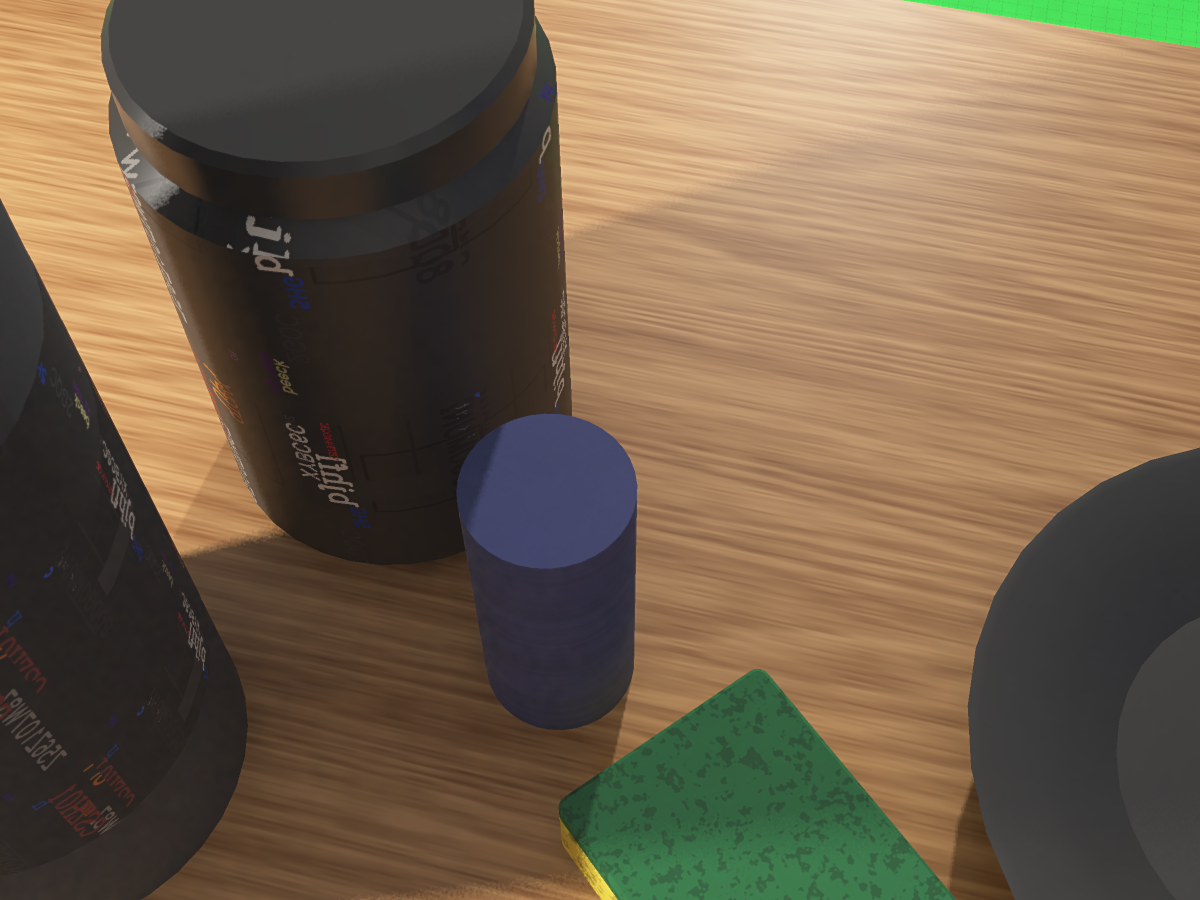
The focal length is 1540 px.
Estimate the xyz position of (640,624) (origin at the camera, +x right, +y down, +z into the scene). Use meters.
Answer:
(0.010, 0.043, 0.382)

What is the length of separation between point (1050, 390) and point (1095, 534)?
2.22 inches

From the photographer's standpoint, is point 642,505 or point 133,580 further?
point 642,505

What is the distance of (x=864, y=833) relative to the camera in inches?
12.89

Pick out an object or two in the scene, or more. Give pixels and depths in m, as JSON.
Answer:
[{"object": "cylinder", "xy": [552, 566], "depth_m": 0.299}]

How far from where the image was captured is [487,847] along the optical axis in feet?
1.15

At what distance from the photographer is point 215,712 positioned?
338 millimetres

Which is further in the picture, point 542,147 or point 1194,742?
point 1194,742

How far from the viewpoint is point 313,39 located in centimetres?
28.7

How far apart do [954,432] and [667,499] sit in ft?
0.26

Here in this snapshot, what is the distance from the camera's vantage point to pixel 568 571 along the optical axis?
0.30 metres

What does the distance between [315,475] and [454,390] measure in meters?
0.04

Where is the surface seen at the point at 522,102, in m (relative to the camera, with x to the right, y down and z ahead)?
(-0.015, -0.066, 0.294)

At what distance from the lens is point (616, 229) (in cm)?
45.1

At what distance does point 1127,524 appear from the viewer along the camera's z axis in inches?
14.89

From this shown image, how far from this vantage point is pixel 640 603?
38.5cm

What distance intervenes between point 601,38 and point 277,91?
0.762ft

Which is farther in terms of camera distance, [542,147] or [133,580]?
[542,147]
